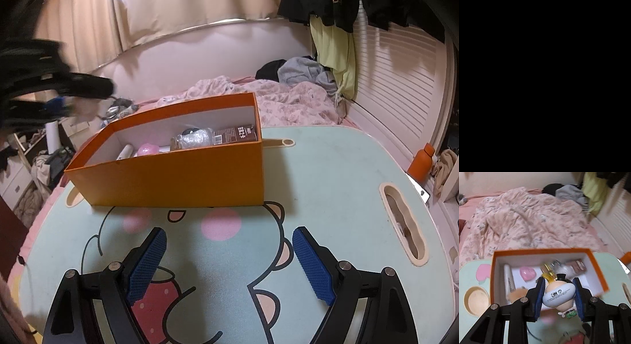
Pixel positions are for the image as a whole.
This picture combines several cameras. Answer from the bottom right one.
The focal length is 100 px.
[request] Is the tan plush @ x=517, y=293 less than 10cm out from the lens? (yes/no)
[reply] no
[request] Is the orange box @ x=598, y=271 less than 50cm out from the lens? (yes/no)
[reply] yes
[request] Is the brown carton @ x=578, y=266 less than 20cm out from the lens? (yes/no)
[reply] no
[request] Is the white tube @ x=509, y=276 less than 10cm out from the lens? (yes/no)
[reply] no
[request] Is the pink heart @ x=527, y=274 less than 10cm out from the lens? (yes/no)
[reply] no
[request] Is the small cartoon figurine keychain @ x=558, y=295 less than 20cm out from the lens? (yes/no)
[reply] yes
